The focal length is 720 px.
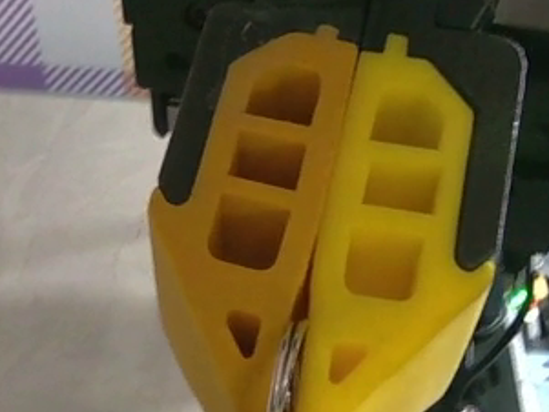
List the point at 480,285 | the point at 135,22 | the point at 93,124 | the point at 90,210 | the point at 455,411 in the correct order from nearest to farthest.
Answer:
the point at 480,285 < the point at 135,22 < the point at 455,411 < the point at 90,210 < the point at 93,124

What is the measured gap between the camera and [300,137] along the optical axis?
0.355 ft

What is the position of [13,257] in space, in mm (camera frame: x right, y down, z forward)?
(-189, 38, 515)

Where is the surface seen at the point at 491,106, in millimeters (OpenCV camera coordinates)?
(33, -15, 110)

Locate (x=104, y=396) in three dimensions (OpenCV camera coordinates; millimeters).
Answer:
(-101, 114, 426)

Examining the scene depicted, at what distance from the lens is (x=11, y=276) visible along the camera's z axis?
50.0cm

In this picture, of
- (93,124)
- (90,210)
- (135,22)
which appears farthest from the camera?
(93,124)

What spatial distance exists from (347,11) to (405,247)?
43 mm

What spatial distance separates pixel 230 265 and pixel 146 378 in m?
0.357

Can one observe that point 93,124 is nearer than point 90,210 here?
No

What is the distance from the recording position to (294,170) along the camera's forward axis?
0.110 meters

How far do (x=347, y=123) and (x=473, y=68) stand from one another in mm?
22

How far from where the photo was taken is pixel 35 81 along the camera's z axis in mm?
775

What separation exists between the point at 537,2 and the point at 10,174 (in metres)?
0.530

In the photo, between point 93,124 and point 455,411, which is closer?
point 455,411

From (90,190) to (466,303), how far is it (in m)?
0.508

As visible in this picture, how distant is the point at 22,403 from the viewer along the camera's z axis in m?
0.420

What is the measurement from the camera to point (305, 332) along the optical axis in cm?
9.8

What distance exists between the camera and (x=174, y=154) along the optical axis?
4.25 inches

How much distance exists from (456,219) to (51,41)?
712 mm

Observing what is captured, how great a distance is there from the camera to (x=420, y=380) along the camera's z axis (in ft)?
0.335

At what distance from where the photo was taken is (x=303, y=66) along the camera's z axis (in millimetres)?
113

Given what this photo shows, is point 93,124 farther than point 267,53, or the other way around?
point 93,124
